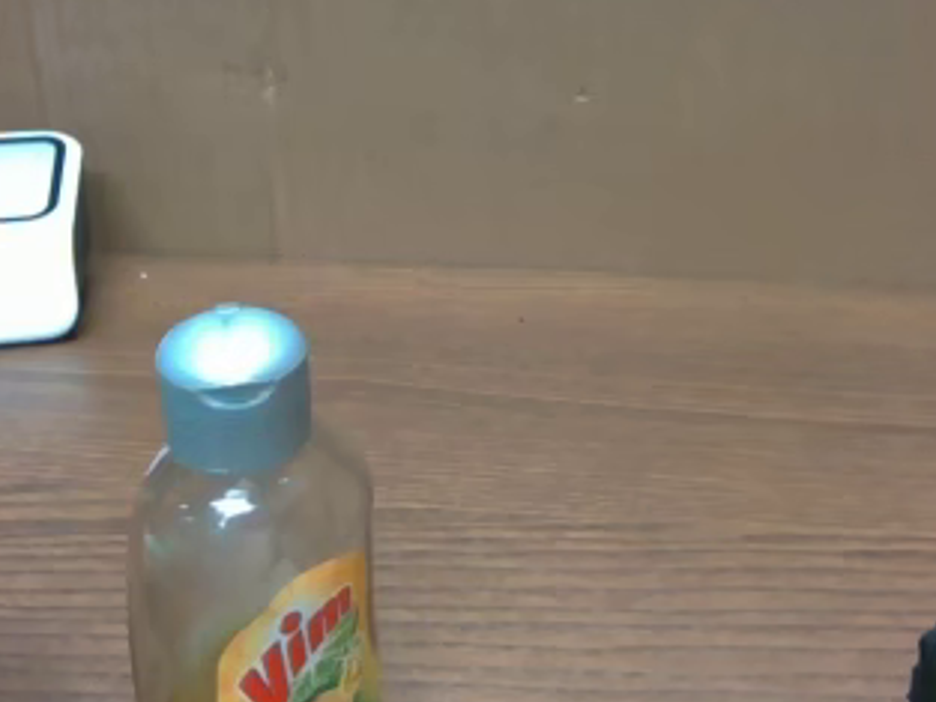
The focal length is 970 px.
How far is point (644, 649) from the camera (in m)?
0.338
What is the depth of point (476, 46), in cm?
57.6
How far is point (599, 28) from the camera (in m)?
0.565
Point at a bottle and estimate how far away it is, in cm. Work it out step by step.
Location: (252, 592)
Endpoints: (130, 585), (365, 570)
Apparent span = √((365 − 130)² + (585 − 570)²) = 235 px
Actual span ≈ 5.2 cm
Depth = focal length × actual span ÷ apparent span = 970 × 5.2 ÷ 235 = 21.5 cm
